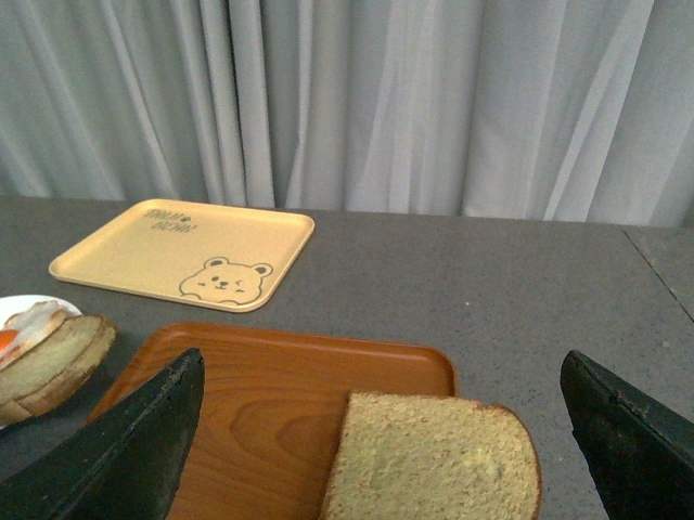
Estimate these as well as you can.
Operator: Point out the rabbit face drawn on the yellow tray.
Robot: It's a bear face, not a rabbit.
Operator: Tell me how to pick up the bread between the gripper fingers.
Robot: Grip it lightly by its edges so the soft bread doesn't get squashed or torn.
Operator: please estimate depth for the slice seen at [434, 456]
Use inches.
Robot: 12.4 inches
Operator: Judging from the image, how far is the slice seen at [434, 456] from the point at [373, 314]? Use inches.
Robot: 7.7 inches
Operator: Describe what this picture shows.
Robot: A gripper's two black fingers reach over a dark grey table with a slice of bread on a brown tray, a yellow tray behind it, a plate of food with bread at the left, and pale grey curtains in the background.
